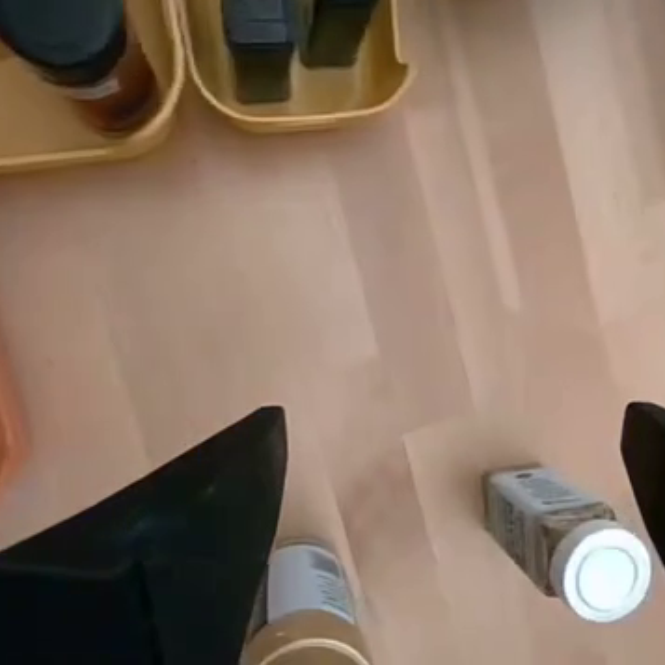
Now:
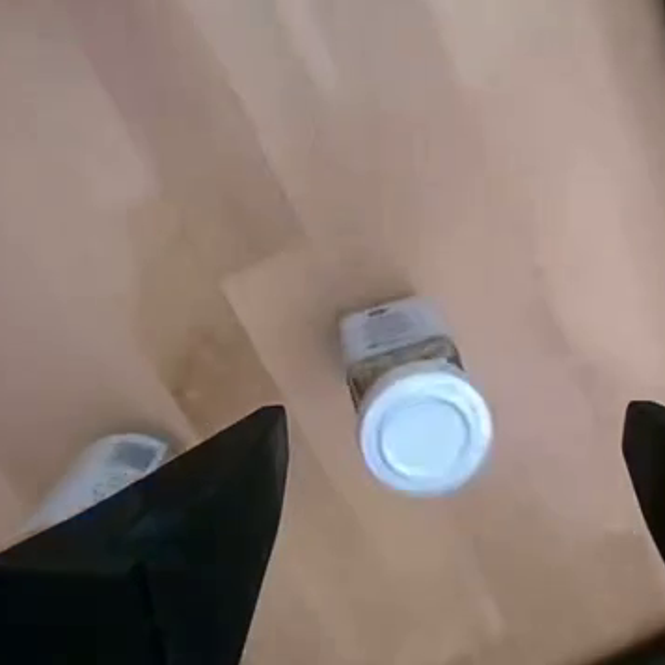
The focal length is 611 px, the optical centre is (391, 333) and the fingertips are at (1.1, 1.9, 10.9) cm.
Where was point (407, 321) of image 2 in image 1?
[559, 486]
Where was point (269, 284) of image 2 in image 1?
[437, 441]
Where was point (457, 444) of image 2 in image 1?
[629, 584]
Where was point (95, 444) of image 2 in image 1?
[287, 549]
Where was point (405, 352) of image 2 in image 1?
[581, 511]
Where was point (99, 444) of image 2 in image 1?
[291, 551]
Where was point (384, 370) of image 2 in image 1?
[572, 524]
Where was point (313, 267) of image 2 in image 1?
[473, 432]
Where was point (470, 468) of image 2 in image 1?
[636, 602]
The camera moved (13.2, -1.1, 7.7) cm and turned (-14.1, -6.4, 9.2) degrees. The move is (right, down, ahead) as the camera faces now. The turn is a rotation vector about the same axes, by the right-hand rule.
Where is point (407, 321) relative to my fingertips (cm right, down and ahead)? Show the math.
Same point in image 1: (559, 486)
Lens distortion: small
Without the rotation = (559, 486) rotated by (14.1, 6.4, -9.2) degrees = (641, 301)
Parallax in x = 641 − 407 = 234 px
Pixels from centre = 641 − 391 = 250 px
Depth = (focal length × move right − pixels from centre × move ahead) ÷ parallax = (611 × 13.2 − 250 × 7.7) ÷ 234 = (8065.2 − 1925) ÷ 234 = 6140.2 ÷ 234 = 26.2 cm
Right of the camera = (x − centre x) × depth ÷ focal length = (407 − 391) × 26.2 ÷ 611 = 0.7 cm
Down from the camera = (y − centre y) × depth ÷ focal length = (321 − 333) × 26.2 ÷ 611 = -0.5 cm
From the fingertips = (right, down, depth) − fingertips = (0.7, -0.5, 26.2) − (1.1, 1.9, 10.9) = (-0.4, -2.4, 15.3) cm
If I closed now, would that point be between the fingertips? no
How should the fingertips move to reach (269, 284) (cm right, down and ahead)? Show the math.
Same point in image 1: (437, 441)
Lens distortion: small
Without the rotation = (437, 441) rotated by (14.1, 6.4, -9.2) degrees = (510, 276)
Parallax in x = 510 − 269 = 241 px
Pixels from centre = 510 − 391 = 119 px
Depth = (focal length × move right − pixels from centre × move ahead) ÷ parallax = (611 × 13.2 − 119 × 7.7) ÷ 241 = (8065.2 − 916.3) ÷ 241 = 7148.9 ÷ 241 = 29.7 cm
Right of the camera = (x − centre x) × depth ÷ focal length = (269 − 391) × 29.7 ÷ 611 = -5.9 cm
Down from the camera = (y − centre y) × depth ÷ focal length = (284 − 333) × 29.7 ÷ 611 = -2.4 cm
From the fingertips = (right, down, depth) − fingertips = (-5.9, -2.4, 29.7) − (1.1, 1.9, 10.9) = (-7.0, -4.3, 18.8) cm
If I closed now, would that point be between the fingertips? no
